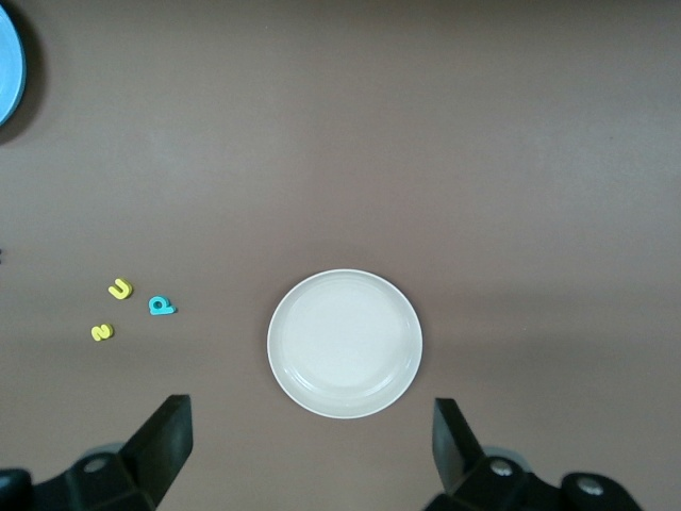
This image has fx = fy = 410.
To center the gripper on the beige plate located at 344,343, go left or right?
Right, judging by the image.
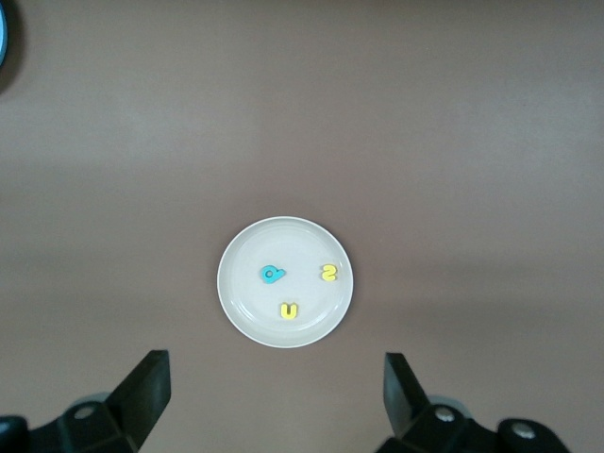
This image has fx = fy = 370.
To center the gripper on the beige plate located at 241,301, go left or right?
Left, judging by the image.
